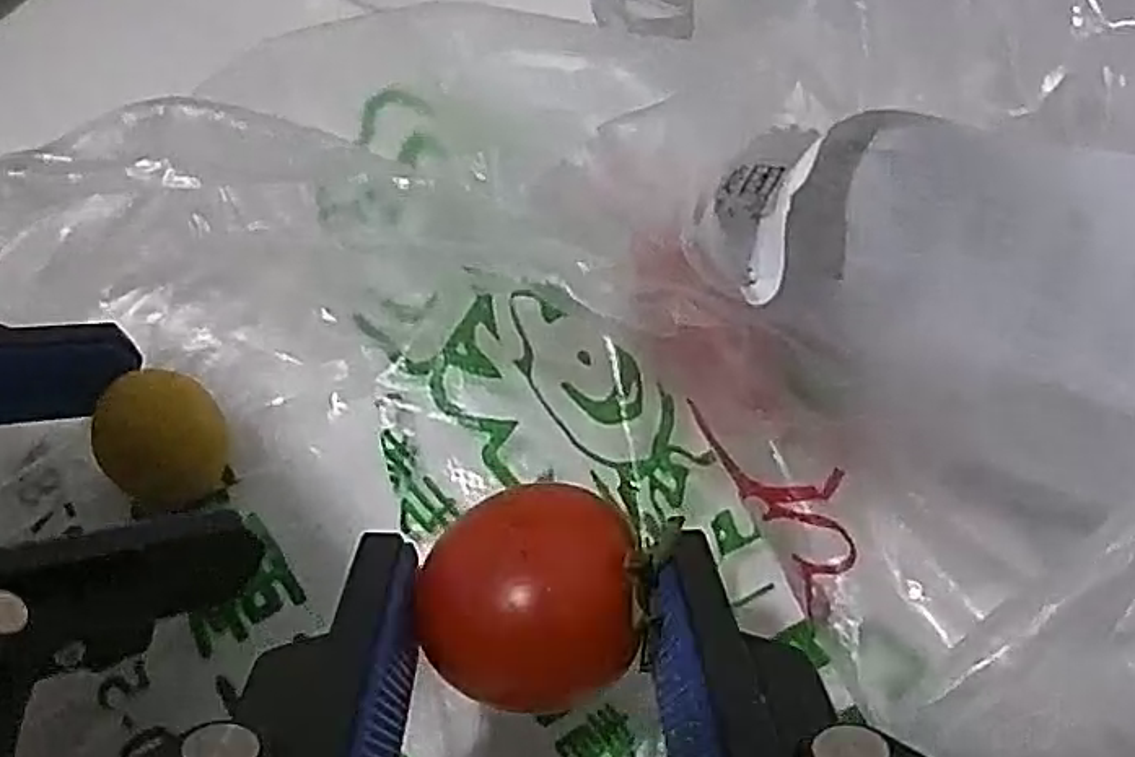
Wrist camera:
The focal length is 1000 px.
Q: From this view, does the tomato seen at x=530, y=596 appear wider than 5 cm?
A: no
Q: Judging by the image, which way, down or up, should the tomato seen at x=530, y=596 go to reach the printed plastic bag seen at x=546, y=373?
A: up
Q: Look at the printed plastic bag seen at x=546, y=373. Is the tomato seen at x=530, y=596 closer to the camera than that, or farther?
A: closer
